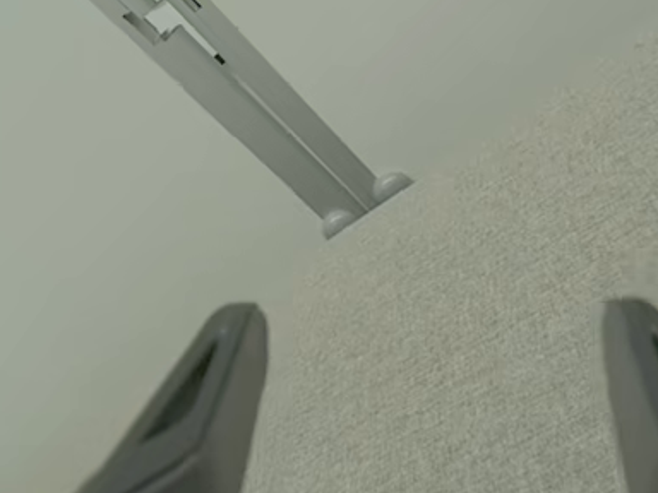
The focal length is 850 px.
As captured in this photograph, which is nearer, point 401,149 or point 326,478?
point 326,478

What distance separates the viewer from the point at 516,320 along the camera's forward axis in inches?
11.88

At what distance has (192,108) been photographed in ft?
2.646

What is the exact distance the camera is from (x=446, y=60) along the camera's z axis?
762mm

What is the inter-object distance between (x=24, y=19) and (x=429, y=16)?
0.355 metres

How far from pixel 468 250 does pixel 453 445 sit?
4.15 inches

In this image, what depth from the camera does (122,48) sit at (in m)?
0.777

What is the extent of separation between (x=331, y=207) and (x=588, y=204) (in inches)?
21.36

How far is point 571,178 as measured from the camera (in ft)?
1.129

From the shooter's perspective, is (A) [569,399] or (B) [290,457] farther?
(B) [290,457]

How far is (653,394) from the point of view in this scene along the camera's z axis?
0.284 ft

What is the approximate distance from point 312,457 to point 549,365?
10.6 centimetres

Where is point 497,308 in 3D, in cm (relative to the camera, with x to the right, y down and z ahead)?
(6.4, 2.4, 31.5)

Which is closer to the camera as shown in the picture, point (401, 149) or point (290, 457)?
point (290, 457)

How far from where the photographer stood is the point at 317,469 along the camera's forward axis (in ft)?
1.064

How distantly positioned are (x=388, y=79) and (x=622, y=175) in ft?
1.569

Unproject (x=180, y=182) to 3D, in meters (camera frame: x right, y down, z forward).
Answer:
(-0.145, -0.063, 0.851)

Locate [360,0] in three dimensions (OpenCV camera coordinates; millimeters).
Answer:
(28, -213, 737)

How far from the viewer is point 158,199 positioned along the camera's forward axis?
863mm

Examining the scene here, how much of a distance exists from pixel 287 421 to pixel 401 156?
0.493 metres

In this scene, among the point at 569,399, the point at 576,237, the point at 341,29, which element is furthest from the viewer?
the point at 341,29

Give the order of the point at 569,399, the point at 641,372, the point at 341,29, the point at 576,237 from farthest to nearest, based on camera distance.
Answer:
the point at 341,29
the point at 576,237
the point at 569,399
the point at 641,372

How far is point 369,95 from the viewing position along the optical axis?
0.787 meters
